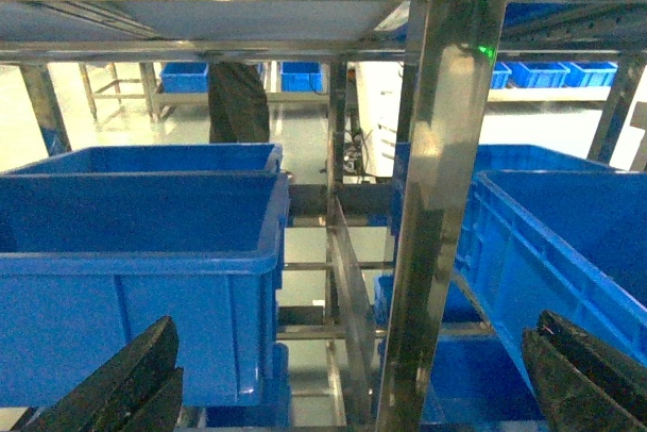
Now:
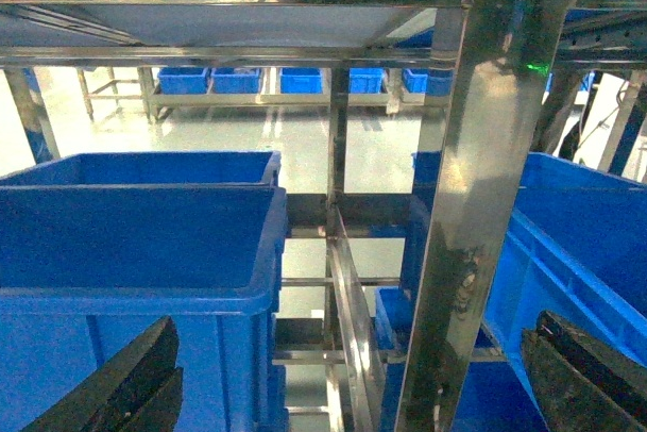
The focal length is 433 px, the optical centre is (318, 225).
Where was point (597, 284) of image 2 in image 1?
[565, 248]
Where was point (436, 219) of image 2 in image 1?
[412, 176]
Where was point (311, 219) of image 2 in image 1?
[312, 209]
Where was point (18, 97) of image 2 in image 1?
[33, 92]
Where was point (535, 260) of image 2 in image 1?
[516, 233]
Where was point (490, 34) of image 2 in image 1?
[448, 22]
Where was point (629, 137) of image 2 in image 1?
[615, 129]
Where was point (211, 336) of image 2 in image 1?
[223, 296]
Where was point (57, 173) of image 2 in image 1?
[71, 164]
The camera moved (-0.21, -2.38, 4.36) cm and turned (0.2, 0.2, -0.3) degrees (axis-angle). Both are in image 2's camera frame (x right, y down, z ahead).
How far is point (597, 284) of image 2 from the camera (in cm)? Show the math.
In image 1: (565, 248)
Lens distortion: small
Without the rotation = (565, 248) rotated by (-0.2, -0.2, 0.3) degrees = (563, 251)
Parallax in x = 563 − 597 = -34 px
Pixels from centre = 563 − 318 = 245 px
Depth = (focal length × move right − pixels from centre × move ahead) ÷ parallax = (433 × (-0.21) − 245 × 4.36) ÷ (-34) = (-90.93 − 1068.2) ÷ (-34) = -1159.13 ÷ (-34) = 34.1 cm
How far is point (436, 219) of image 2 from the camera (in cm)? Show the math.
In image 1: (412, 176)
Lens distortion: small
Without the rotation = (412, 176) rotated by (-0.2, -0.2, 0.3) degrees = (411, 178)
Parallax in y = 178 − 219 = -41 px
Pixels from centre = 178 − 225 = -47 px
Depth = (focal length × move down − pixels from centre × move ahead) ÷ parallax = (433 × (-2.38) − (-47) × 4.36) ÷ (-41) = (-1030.54 − (-204.92)) ÷ (-41) = -825.62 ÷ (-41) = 20.1 cm
